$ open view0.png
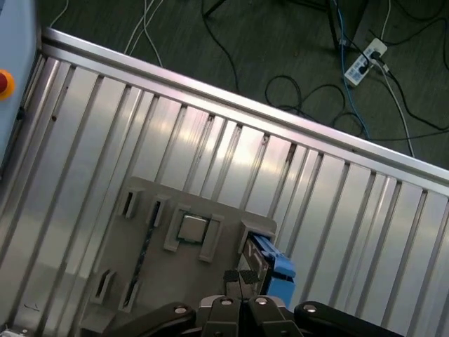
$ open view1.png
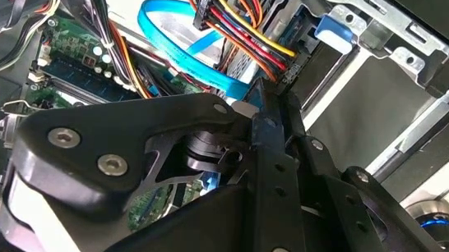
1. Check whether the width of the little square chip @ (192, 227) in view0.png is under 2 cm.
Nope
